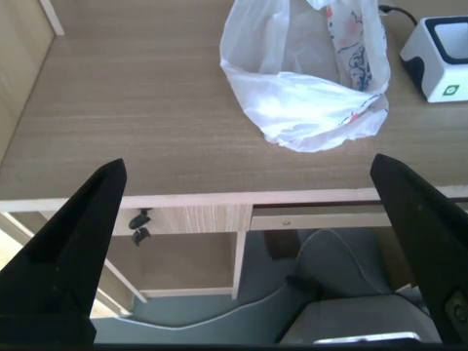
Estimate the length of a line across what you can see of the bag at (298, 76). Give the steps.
Real size ≈ 20.3 cm
Opposite edges: (227, 76), (389, 76)
Size in the image = 389 − 227 = 162 px
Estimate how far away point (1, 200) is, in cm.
37.9
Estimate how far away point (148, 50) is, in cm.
53.2
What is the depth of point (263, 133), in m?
0.434
